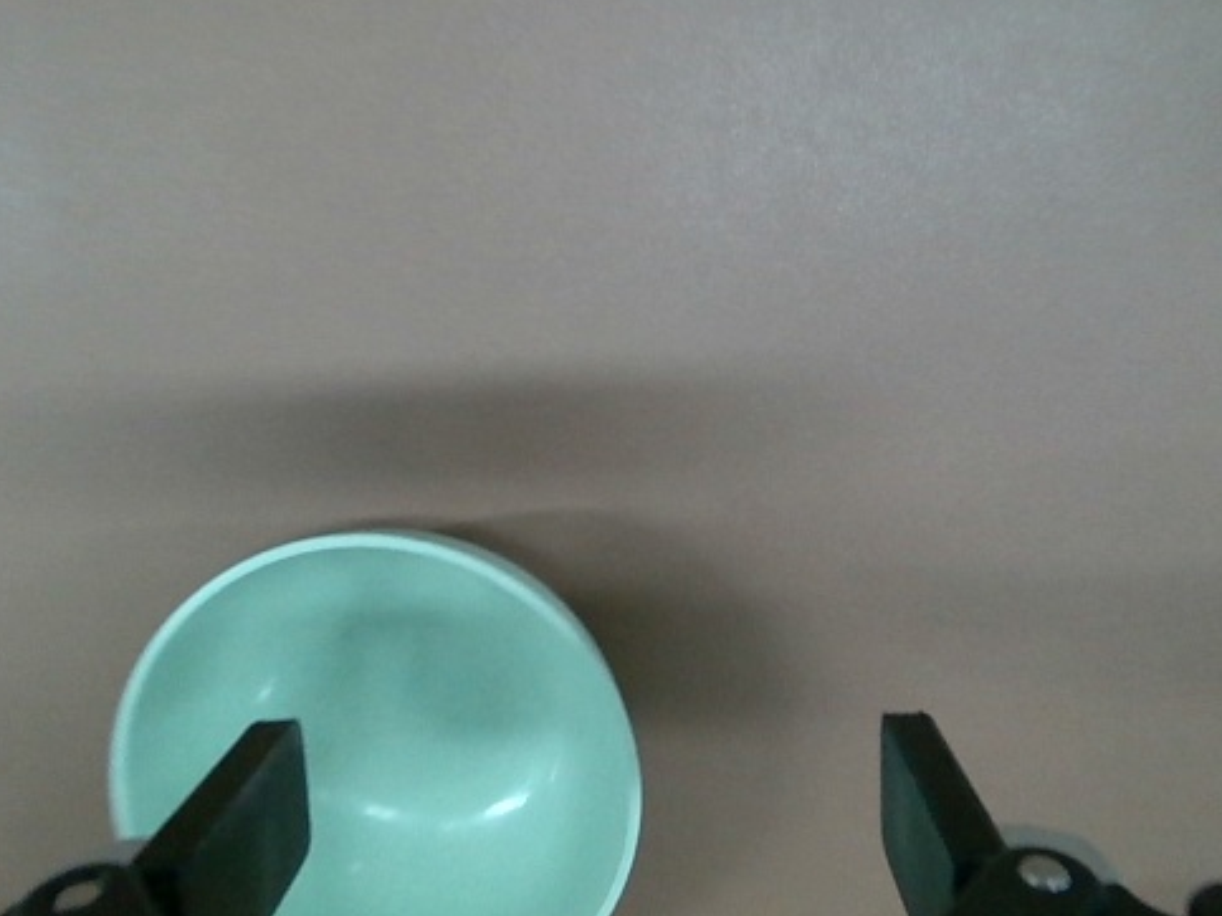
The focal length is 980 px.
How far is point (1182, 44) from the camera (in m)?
0.265
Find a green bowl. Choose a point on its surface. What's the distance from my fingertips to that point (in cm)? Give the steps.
Where the fingertips would meet: at (597, 730), depth ≈ 16.4 cm
Green bowl: at (471, 760), depth ≈ 29.2 cm
Ahead = object depth - fingertip depth = 29.2 - 16.4 = 12.8 cm
Right of the fingertips ≈ -4.6 cm
Down from the fingertips ≈ 5.6 cm
Straight-line distance = √(ahead² + right² + down²) = √(12.8² + (-4.6)² + 5.6²) = 14.7 cm
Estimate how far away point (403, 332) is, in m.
0.281
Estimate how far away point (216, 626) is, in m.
0.265
